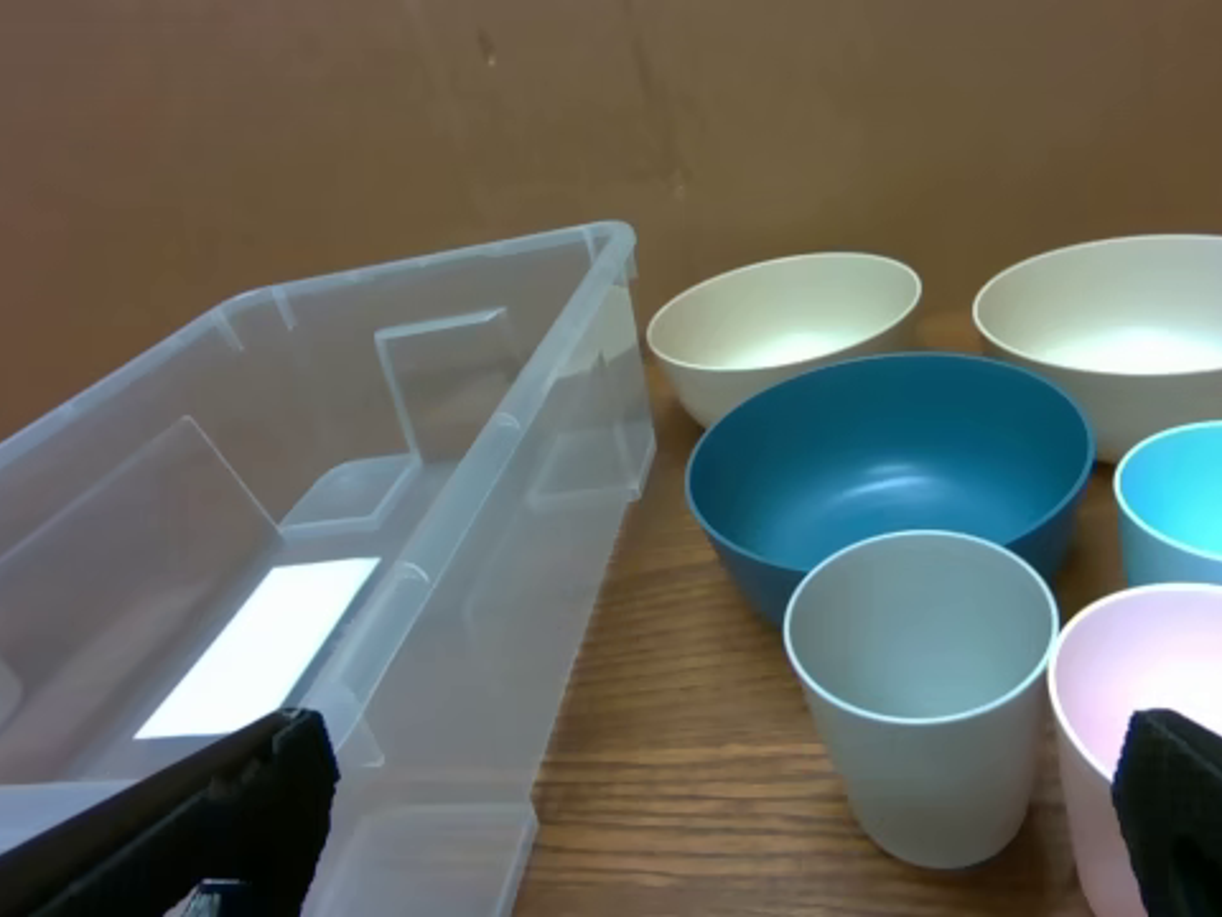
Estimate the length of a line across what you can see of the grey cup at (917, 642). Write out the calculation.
True span ≈ 10.0 cm
Edge pixels: (883, 847), (936, 530)
Span in pixels = √((936 - 883)² + (847 - 530)²) = 321 px
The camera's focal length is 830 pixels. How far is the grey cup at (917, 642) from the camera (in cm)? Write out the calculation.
Depth = focal length · true span / span in pixels = 830 · 10.0 / 321 = 25.9 cm
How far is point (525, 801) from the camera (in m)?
0.30
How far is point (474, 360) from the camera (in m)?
0.53
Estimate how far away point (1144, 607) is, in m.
0.22
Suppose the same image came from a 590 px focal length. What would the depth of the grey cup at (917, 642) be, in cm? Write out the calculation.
Depth = focal length · true span / span in pixels = 590 · 10.0 / 321 = 18.4 cm
